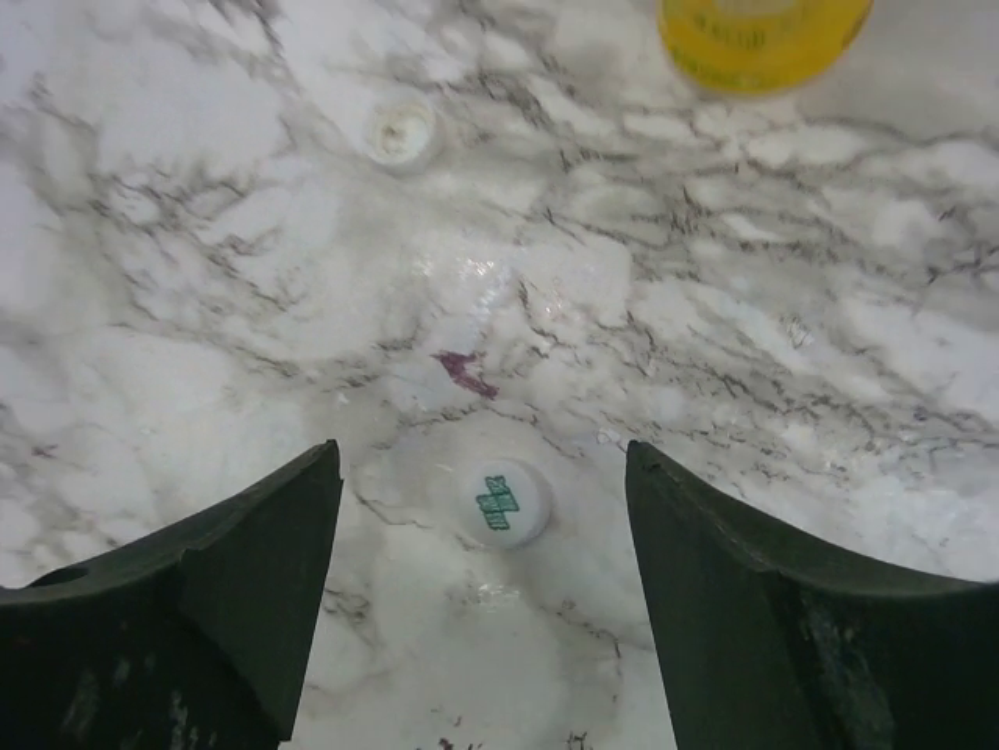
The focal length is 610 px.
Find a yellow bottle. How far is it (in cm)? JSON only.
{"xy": [734, 46], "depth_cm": 17.9}
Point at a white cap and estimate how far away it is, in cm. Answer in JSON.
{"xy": [504, 503], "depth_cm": 20.0}
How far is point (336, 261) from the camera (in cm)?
24.2
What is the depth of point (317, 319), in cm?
24.1
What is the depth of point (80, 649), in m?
0.060
